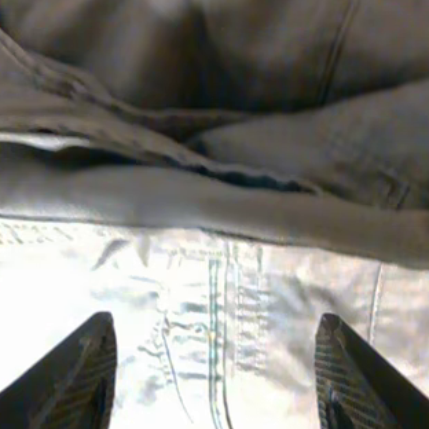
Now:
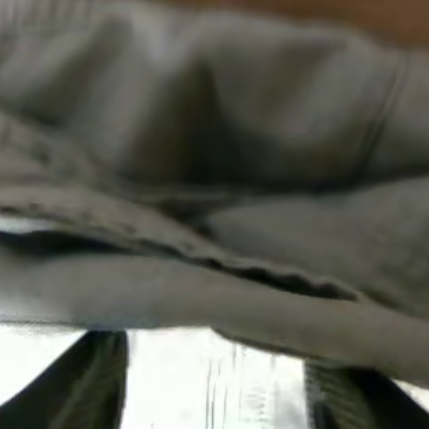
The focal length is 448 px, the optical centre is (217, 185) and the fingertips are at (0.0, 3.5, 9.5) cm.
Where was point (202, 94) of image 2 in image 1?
[195, 29]
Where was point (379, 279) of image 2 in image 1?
[335, 175]
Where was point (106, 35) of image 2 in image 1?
out of view
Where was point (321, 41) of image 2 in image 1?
out of view
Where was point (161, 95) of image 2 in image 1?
[161, 32]
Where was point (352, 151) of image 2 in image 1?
[318, 73]
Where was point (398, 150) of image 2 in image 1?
[353, 69]
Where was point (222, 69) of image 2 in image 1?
[210, 7]
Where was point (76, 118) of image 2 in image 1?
[91, 57]
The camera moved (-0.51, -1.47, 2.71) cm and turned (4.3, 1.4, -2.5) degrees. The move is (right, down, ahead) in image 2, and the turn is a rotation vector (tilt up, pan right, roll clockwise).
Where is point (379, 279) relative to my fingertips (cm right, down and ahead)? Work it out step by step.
Match in image 1: (335, 175)
Lens distortion: small
With the camera's turn undone = (335, 175) rotated by (-4.3, -1.4, 2.5) degrees = (323, 213)
Shift in y = 213 - 279 = -66 px
Pixels from centre = 213 - 185 = 28 px
Depth = (focal length × move down - pixels from centre × move ahead) / shift = (448 × (-1.47) - 28 × 2.71) / (-66) = (-658.56 - 75.88) / (-66) = -734.44 / (-66) = 11.1 cm
Right of the camera = (x - centre x) × depth / focal length = (379 - 217) × 11.1 / 448 = 4.0 cm
Down from the camera = (y - centre y) × depth / focal length = (279 - 185) × 11.1 / 448 = 2.3 cm
Offset = (right, down, depth) - fingertips = (4.0, 2.3, 11.1) - (0.0, 3.5, 9.5) = (4.0, -1.2, 1.6) cm
Is that point where the fingertips would close? no
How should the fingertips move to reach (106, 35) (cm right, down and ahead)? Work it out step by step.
Match in image 1: out of view, so can't triangulate
Depth ≈ 13.4 cm
Right of the camera = (x - centre x) × depth / focal length = (106 - 217) × 13.4 / 448 = -3.3 cm
Down from the camera = (y - centre y) × depth / focal length = (35 - 185) × 13.4 / 448 = -4.5 cm
Offset = (right, down, depth) - fingertips = (-3.3, -4.5, 13.4) - (0.0, 3.5, 9.5) = (-3.3, -8.0, 3.9) cm
Is that point where the fingertips would close? no
